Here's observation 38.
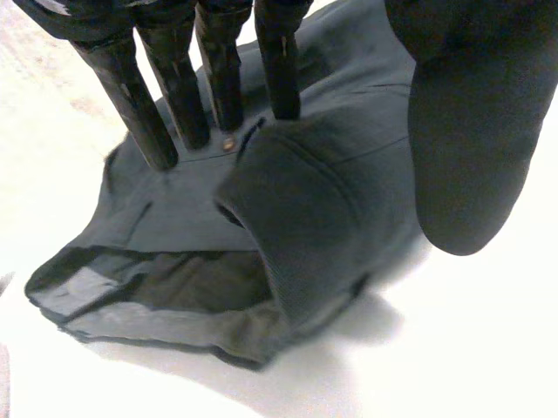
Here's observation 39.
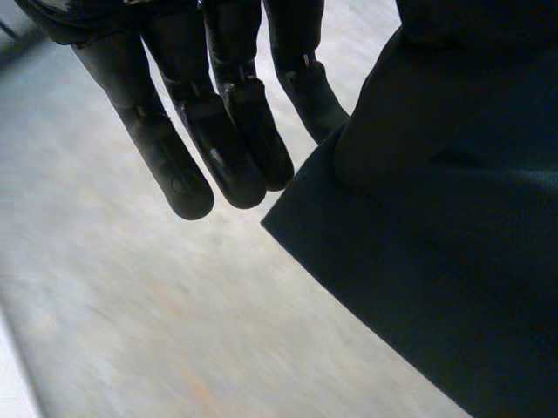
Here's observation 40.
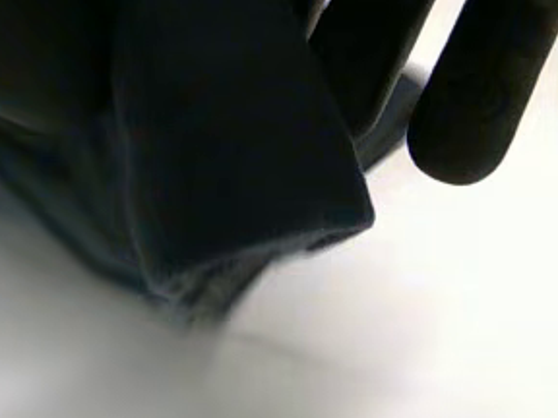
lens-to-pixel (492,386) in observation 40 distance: 295 millimetres
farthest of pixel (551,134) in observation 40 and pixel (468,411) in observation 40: pixel (551,134) in observation 40
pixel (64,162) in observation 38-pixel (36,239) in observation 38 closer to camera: pixel (36,239) in observation 38
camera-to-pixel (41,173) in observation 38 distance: 641 millimetres
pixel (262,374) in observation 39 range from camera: 503 millimetres
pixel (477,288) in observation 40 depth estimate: 327 millimetres
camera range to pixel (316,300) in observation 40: 291 millimetres
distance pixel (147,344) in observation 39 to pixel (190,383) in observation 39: 102 millimetres
